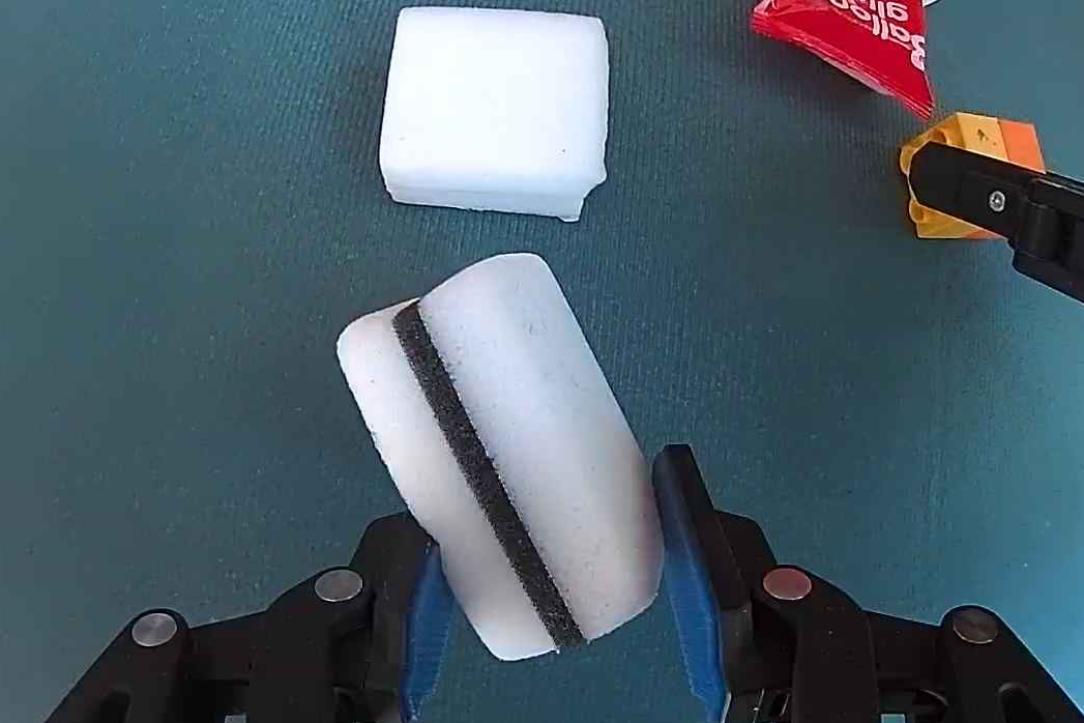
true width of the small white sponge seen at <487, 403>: 1.5 inches.
